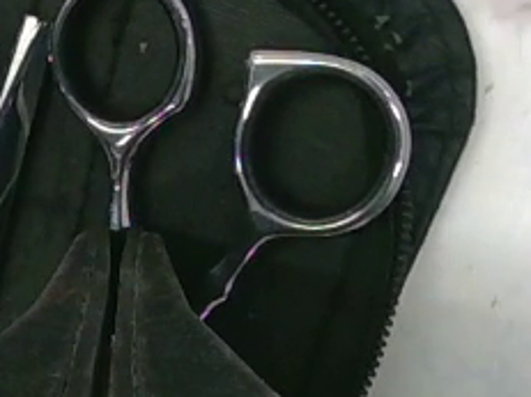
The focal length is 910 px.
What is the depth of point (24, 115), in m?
0.15
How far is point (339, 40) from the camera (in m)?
0.14
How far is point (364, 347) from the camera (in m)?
0.14
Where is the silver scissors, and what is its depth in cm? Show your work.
Location: (270, 67)
Opposite edges: (238, 180), (382, 213)
Size in pixels = sqrt((382 - 238)**2 + (213 - 180)**2) = 148 px
Actual size ~ 2.2 cm
Depth = focal length * actual size / size in pixels = 910 * 2.2 / 148 = 13.5 cm
